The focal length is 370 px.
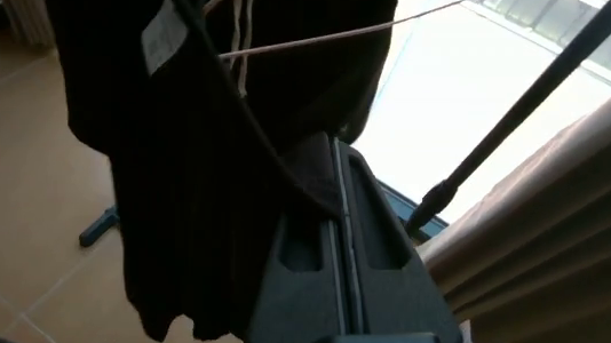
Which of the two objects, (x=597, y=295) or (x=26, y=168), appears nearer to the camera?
(x=597, y=295)

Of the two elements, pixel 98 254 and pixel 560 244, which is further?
pixel 98 254

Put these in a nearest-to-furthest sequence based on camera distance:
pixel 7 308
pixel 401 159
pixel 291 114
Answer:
pixel 291 114
pixel 7 308
pixel 401 159

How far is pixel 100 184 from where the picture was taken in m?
1.30

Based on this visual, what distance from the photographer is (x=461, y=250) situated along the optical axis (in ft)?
3.45

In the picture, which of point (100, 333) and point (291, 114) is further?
point (100, 333)

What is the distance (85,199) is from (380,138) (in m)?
1.07

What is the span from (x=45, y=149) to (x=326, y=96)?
116.9 cm

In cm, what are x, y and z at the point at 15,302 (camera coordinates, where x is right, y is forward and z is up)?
(-81.3, 101.8, -36.7)

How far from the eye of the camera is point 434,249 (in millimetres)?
1143

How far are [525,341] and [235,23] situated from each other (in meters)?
1.25

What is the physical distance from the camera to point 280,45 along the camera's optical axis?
0.53m

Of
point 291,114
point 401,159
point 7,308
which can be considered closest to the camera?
point 291,114

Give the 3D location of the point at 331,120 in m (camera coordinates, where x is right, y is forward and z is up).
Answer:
(0.047, 0.690, 0.095)

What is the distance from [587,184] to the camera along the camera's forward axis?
0.72 meters

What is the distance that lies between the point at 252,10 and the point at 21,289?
1.09 metres

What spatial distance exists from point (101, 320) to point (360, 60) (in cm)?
104.3

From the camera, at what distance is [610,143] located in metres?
0.65

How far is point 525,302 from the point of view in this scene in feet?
3.40

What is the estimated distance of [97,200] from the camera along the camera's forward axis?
1270mm

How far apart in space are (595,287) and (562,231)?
0.18m

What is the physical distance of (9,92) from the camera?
1373 millimetres

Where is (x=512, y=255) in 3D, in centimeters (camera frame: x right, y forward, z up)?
(53.1, 95.7, -21.6)
